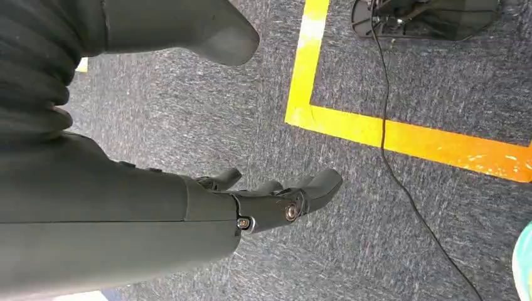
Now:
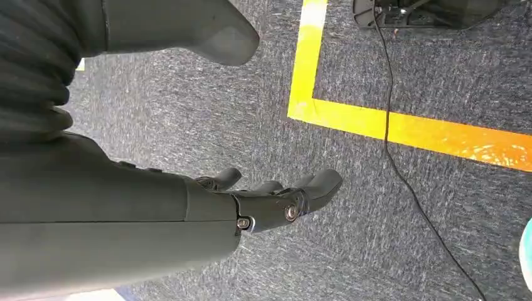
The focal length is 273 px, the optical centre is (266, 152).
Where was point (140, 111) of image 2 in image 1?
[140, 114]
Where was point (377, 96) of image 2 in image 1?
[373, 104]
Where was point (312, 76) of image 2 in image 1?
[310, 83]
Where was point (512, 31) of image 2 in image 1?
[505, 43]
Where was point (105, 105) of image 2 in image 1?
[105, 106]
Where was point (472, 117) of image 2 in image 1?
[466, 127]
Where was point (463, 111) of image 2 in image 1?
[457, 120]
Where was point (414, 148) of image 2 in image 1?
[409, 157]
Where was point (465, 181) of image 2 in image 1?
[459, 190]
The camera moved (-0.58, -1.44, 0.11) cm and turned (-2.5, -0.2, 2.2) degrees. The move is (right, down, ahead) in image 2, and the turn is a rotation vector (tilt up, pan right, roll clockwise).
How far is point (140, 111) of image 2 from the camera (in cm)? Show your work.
In image 1: (140, 114)
Lens distortion: small
Without the rotation = (140, 114) rotated by (2.5, 0.2, -2.2) degrees = (139, 107)
Disparity in y = 107 - 111 = -4 px, too small to triangulate
Depth ≈ 78.8 cm
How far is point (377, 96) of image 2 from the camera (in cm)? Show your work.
In image 1: (373, 104)
Lens distortion: small
Without the rotation = (373, 104) rotated by (2.5, 0.2, -2.2) degrees = (373, 87)
Disparity in y = 87 - 96 = -9 px, too small to triangulate
Depth ≈ 44.3 cm
